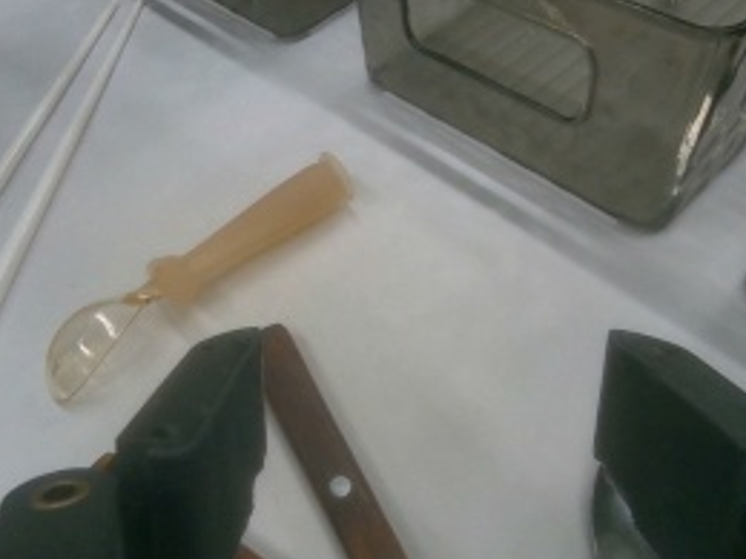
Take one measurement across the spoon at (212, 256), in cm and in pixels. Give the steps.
Actual size ≈ 12.6 cm
Endpoints: (46, 373), (340, 167)
Size in the image = √((340 - 46)² + (373 - 167)²) = 359 px
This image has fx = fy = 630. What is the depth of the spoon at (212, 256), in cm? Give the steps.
Distance from the camera = focal length · actual size / size in the image = 630 · 12.6 / 359 = 22.1 cm
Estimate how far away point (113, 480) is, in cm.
6.7
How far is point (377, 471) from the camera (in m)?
0.182
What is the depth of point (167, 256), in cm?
21.6
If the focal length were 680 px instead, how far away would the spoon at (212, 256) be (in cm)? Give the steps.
Distance from the camera = focal length · actual size / size in the image = 680 · 12.6 / 359 = 23.9 cm
